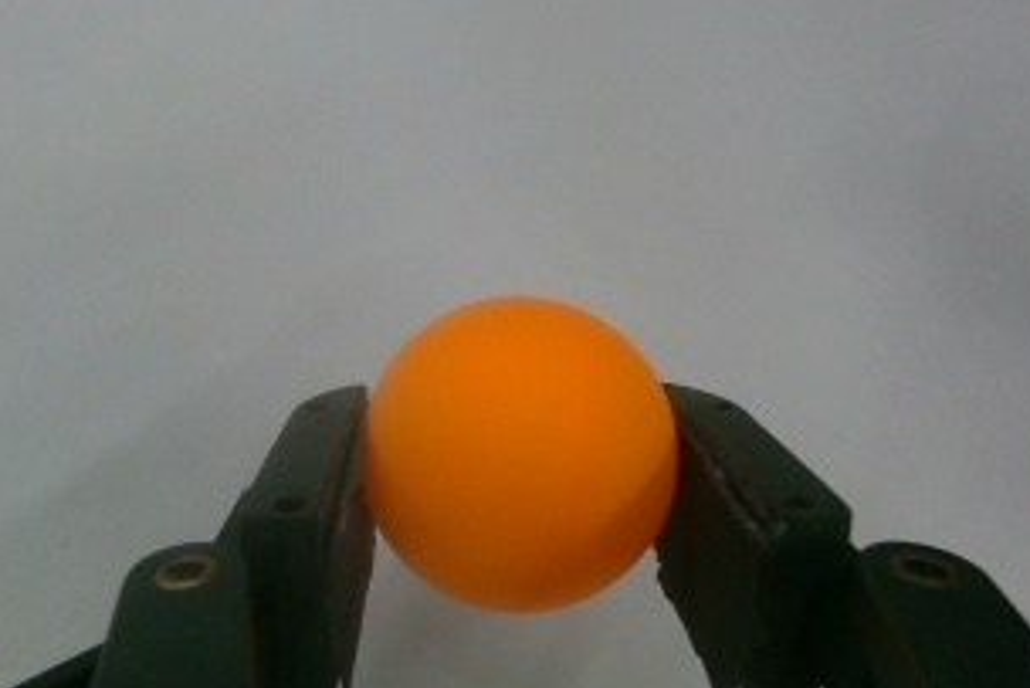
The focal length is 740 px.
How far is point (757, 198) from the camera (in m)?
0.221
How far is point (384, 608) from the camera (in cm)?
14.3
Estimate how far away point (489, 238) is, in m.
0.193
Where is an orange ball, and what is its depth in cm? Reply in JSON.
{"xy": [523, 452], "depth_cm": 6.8}
